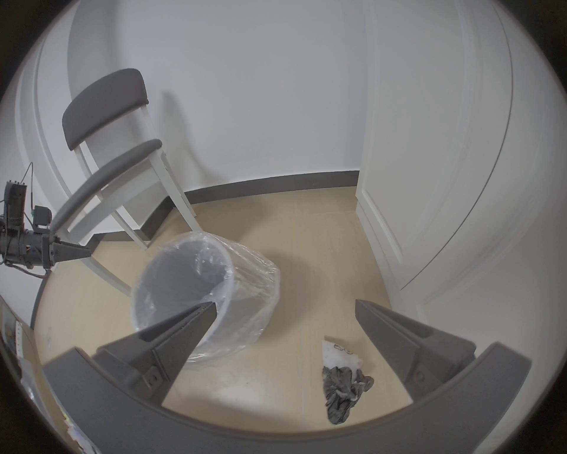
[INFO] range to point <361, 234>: 546 millimetres
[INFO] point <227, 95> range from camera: 477 millimetres
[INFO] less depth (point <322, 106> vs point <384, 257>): point <384, 257>
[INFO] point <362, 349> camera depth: 296 millimetres
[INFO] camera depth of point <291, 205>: 722 millimetres
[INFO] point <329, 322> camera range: 361 millimetres
